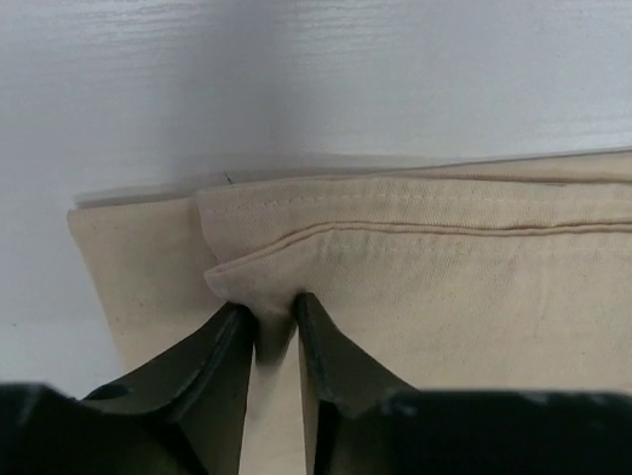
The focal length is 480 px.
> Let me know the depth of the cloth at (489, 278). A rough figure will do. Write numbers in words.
fifteen centimetres
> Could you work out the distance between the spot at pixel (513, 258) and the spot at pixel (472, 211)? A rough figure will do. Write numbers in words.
two centimetres
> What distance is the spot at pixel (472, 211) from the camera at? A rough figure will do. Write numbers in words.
fourteen centimetres
